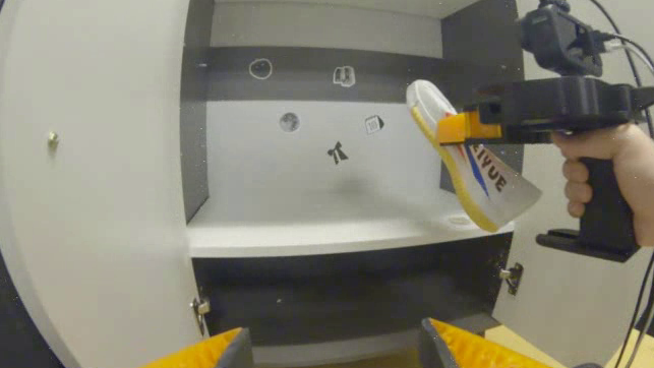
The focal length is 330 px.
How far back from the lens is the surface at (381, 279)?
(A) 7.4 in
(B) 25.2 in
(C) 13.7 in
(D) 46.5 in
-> B
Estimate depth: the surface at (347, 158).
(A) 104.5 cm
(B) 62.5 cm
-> B
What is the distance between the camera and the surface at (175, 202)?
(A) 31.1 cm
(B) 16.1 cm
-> A
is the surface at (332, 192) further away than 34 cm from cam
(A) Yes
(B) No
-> A
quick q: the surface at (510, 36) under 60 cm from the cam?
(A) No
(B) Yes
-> B
